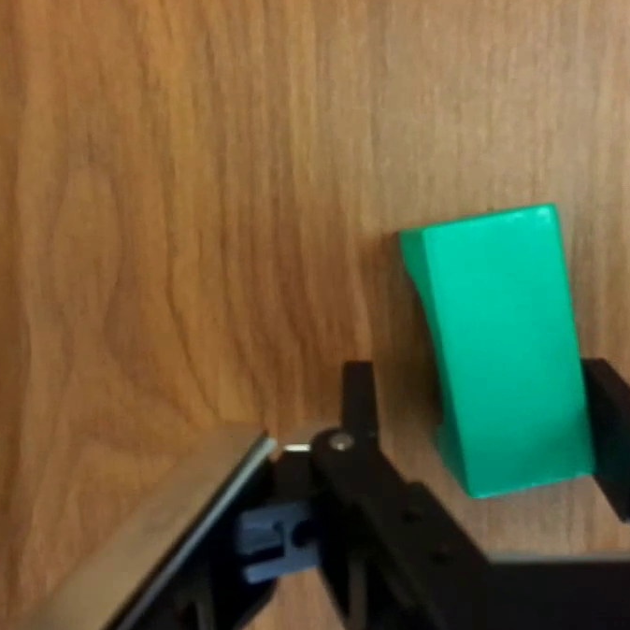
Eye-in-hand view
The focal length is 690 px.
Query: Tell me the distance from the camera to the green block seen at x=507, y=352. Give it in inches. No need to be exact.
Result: 6
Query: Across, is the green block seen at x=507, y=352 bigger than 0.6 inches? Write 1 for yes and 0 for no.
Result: 1
